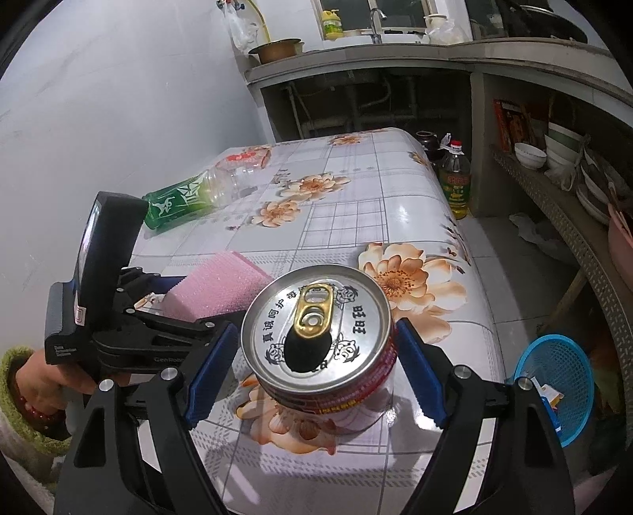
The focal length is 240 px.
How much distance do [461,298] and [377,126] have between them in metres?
1.344

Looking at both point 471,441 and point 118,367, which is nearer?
point 471,441

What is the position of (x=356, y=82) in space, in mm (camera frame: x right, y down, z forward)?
(207, -865, 929)

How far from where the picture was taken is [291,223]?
31.1 cm

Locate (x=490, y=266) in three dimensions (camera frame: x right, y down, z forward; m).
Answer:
(0.655, 0.015, 0.732)

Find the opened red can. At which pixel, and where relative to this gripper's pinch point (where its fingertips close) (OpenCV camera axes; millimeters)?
[321, 341], offset (2, -5, -34)

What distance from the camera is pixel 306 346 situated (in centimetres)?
9.4

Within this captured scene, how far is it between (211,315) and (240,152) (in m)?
0.628

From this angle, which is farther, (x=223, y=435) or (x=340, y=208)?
(x=340, y=208)

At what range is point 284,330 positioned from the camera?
0.103 m

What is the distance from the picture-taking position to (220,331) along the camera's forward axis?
10.0cm

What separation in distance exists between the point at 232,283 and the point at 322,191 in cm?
21.7

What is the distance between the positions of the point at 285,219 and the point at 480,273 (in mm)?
756

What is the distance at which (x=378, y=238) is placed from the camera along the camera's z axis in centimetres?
25.2

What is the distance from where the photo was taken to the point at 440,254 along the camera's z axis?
8.38 inches

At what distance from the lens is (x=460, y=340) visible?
14.8 cm

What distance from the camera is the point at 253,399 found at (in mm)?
153

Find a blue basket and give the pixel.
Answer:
[558,380]

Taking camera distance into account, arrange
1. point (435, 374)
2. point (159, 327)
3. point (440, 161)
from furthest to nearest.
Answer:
point (440, 161) → point (159, 327) → point (435, 374)
